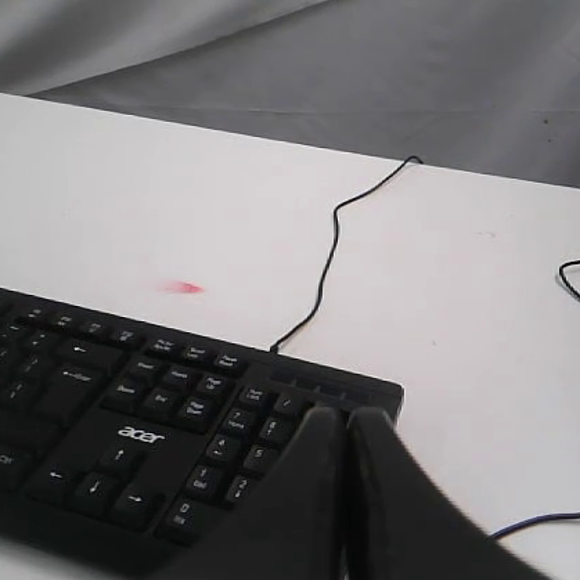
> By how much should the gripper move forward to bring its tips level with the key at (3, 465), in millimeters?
157
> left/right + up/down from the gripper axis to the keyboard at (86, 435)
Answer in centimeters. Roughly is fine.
left 12 / down 9
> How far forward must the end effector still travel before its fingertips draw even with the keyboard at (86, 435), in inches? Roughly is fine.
7
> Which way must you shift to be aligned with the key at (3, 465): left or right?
left
